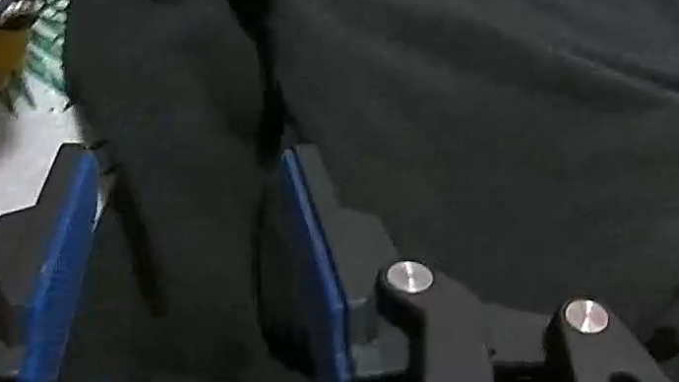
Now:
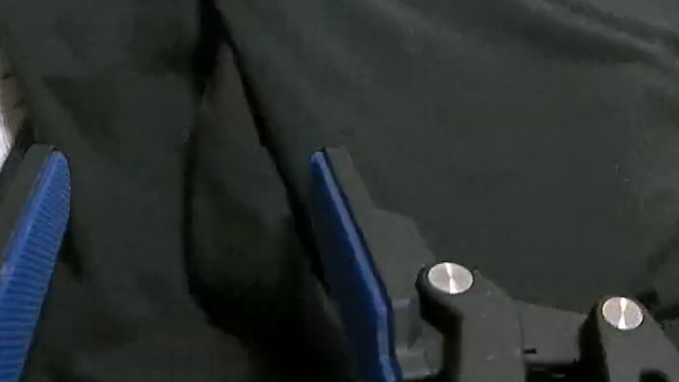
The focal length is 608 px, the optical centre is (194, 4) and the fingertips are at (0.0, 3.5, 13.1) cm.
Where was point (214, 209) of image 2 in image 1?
[271, 256]
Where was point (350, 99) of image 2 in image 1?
[396, 161]
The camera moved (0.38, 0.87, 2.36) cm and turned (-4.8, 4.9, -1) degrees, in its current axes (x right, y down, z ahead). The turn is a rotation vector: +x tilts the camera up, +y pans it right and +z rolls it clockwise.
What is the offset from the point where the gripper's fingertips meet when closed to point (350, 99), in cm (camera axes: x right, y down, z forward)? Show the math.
In image 1: (396, 161)
Lens distortion: too large to triangulate
Depth ≈ 14.8 cm
Right of the camera = (x − centre x) × depth ÷ focal length = (350 − 194) × 14.8 ÷ 608 = 3.8 cm
Down from the camera = (y − centre y) × depth ÷ focal length = (99 − 4) × 14.8 ÷ 608 = 2.3 cm
From the fingertips = (right, down, depth) − fingertips = (3.8, 2.3, 14.8) − (0.0, 3.5, 13.1) = (3.8, -1.2, 1.7) cm
Between the fingers? no
